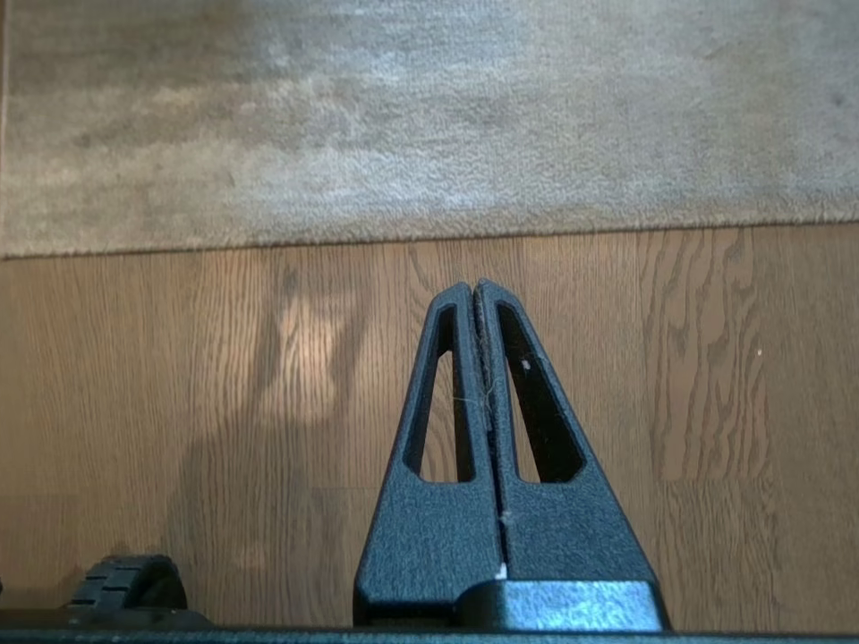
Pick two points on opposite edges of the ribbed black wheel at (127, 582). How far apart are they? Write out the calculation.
Real size ≈ 9.3 cm
Endpoints: (82, 583), (180, 582)
Size in pixels = √((180 - 82)² + (583 - 582)²) = 98 px
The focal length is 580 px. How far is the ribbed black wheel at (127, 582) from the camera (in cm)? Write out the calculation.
Depth = focal length · real size / size in pixels = 580 · 9.3 / 98 = 55.0 cm
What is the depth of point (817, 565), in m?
0.591
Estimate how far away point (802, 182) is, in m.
0.627
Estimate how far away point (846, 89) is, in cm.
63.3
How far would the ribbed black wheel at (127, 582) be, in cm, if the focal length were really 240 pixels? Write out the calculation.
Depth = focal length · real size / size in pixels = 240 · 9.3 / 98 = 22.8 cm
